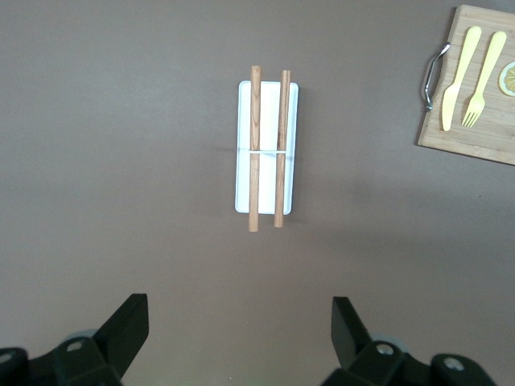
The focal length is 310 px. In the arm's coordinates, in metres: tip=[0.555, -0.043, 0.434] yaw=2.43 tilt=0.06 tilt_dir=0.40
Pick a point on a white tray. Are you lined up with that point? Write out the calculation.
White tray: at (270, 88)
Where the gripper would land: (258, 209)
Gap right in the picture ≈ 0.024 m
Gap up in the picture ≈ 0.193 m
Picture right, in the arm's axes = (cos(yaw), sin(yaw)) = (cos(2.43), sin(2.43)) = (-0.757, 0.653)
Picture up, in the arm's axes = (-sin(yaw), cos(yaw)) = (-0.653, -0.757)
Move = gap right * picture right + gap up * picture up = 0.024 * (-0.757, 0.653) + 0.193 * (-0.653, -0.757) = (-0.144, -0.130) m
New position = tip + move = (0.555, -0.043) + (-0.144, -0.130) = (0.411, -0.173) m
Length of the move = sqrt((-0.144)^2 + (-0.130)^2) = 0.194 m
Lined up (within 0.02 m)? 0.194 >= 0.02, so no
